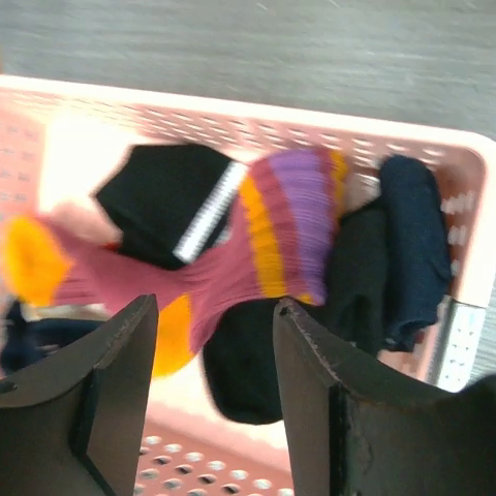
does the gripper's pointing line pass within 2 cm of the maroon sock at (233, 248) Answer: No
